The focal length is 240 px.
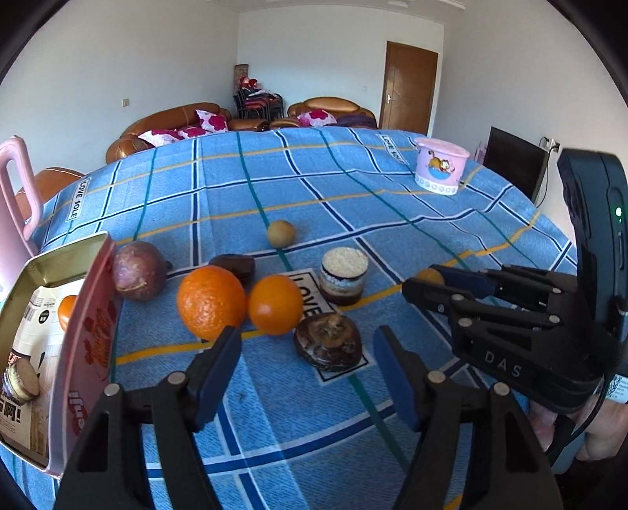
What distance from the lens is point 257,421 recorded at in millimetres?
106

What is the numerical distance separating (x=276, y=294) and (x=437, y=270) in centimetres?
12.1

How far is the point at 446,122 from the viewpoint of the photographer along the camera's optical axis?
9.342ft

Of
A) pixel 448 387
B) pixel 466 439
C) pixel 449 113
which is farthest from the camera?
pixel 449 113

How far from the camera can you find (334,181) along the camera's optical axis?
338 millimetres

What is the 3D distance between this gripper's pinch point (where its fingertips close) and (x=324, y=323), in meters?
0.011

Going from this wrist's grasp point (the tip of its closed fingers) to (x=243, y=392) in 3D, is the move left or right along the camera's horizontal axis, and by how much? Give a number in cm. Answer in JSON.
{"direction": "left", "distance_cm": 3.5}

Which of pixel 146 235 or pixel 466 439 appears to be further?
pixel 146 235

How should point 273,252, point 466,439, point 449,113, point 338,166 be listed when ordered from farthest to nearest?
point 449,113 → point 338,166 → point 273,252 → point 466,439

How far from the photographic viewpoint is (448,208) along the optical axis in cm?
31.6

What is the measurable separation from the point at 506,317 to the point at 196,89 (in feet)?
12.583

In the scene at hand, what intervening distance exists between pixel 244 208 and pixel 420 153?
307 millimetres

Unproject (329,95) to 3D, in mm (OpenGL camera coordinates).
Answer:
(366, 2890, -3255)

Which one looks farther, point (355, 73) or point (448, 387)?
point (355, 73)

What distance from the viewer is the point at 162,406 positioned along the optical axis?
0.054m

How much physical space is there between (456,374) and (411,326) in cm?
4.9

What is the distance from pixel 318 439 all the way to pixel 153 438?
0.093 meters

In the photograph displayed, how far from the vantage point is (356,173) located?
362mm

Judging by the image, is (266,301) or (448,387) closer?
(448,387)

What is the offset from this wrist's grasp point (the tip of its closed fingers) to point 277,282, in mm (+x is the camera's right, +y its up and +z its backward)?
(-18, 26, -15)

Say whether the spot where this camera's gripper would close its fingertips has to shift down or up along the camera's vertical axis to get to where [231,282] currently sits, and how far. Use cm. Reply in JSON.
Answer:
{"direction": "up", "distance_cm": 2.7}

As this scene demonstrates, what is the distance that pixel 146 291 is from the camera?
0.147 meters

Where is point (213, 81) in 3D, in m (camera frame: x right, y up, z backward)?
(-1.450, 2.887, -2.652)

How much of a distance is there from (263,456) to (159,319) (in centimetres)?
11.9

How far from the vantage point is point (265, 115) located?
317.5cm

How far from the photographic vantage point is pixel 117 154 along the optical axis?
1.527 m

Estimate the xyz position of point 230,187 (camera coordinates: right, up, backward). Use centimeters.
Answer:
(-10.6, 11.1, -30.4)
